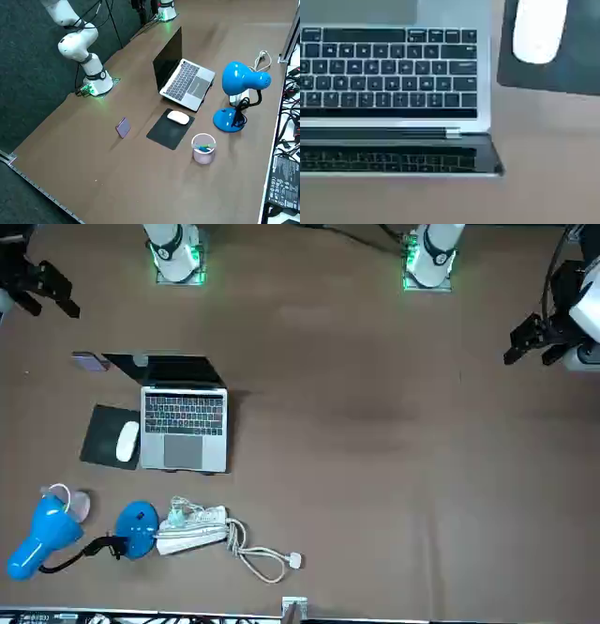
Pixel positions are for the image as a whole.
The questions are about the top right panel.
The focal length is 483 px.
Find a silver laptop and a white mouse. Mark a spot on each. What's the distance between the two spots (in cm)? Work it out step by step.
Silver laptop: at (357, 56), depth ≈ 53.7 cm
White mouse: at (539, 20), depth ≈ 57.3 cm
Difference across the image ≈ 21.1 cm
Depth difference = 57.3 − 53.7 = 3.6 cm
Straight-line distance = √(difference across the image² + depth difference²) = √(21.1² + 3.6²) = 21.4 cm
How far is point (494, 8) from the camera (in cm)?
59.4
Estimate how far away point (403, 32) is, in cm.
54.2
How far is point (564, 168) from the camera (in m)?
0.63
